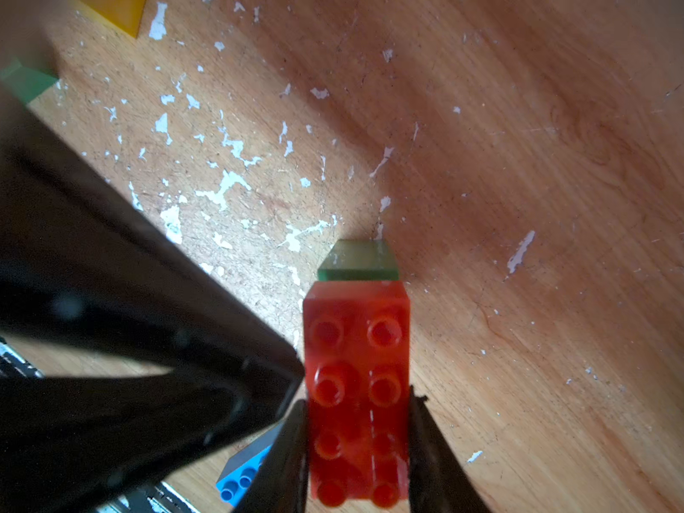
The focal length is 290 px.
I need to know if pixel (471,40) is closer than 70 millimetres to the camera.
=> no
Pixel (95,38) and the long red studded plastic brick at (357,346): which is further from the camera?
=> pixel (95,38)
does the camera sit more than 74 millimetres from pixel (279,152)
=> yes
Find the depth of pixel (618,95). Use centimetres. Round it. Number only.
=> 15
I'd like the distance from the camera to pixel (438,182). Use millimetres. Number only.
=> 172
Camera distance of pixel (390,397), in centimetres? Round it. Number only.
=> 8
